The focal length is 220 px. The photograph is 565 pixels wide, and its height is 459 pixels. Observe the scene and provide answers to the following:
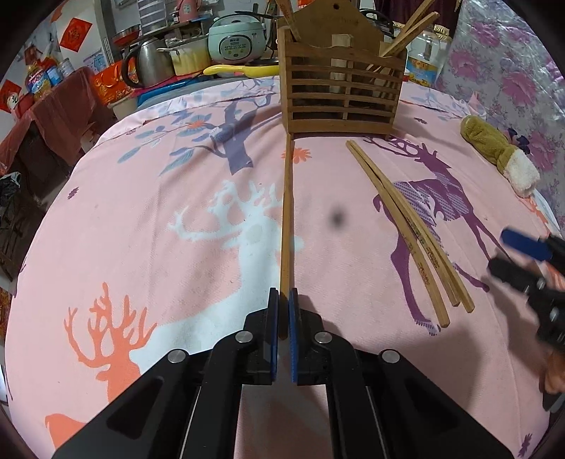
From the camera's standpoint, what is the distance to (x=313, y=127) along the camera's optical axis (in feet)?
0.749

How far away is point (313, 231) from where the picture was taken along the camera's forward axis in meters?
0.155

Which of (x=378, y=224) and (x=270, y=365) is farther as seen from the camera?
(x=378, y=224)

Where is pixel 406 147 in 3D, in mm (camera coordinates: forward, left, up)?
(233, -161, 122)

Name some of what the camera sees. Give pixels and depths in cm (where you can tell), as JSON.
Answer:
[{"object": "single wooden chopstick", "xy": [286, 211], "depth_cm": 16.6}, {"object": "rice cooker", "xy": [236, 36]}, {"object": "slatted wooden utensil holder", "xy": [340, 95], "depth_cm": 19.8}, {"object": "pink deer-print cloth", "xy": [141, 219], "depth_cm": 16.4}]

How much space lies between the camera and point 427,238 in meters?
0.146

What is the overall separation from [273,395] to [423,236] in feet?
0.503

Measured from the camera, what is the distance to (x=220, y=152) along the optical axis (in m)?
0.216

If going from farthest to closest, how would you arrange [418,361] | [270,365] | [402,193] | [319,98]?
[319,98] > [402,193] > [418,361] > [270,365]

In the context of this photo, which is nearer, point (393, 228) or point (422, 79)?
point (393, 228)

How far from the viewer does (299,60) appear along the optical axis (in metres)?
0.164

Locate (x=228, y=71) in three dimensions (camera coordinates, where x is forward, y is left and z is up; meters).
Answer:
(0.487, 0.165, 0.501)

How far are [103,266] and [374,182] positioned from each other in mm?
254

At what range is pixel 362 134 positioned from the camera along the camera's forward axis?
0.814 ft

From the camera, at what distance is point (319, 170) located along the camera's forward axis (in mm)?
196

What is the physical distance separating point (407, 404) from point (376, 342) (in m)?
0.070

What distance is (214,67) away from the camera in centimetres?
47.7

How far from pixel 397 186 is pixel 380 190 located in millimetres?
25
